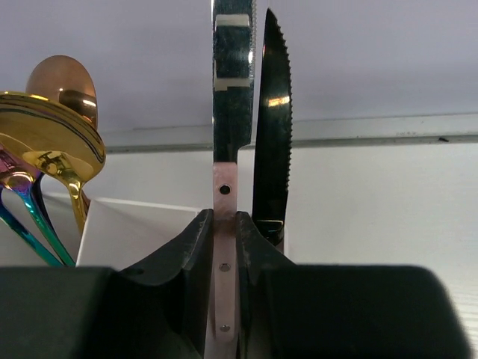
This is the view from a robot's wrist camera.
Tell me whether the gold spoon at (42, 132) is left or right of the end effector.
Answer:
Left.
Are my finger tips less than 50 millimetres off from the iridescent spoon at (19, 176)?
Answer:
No.
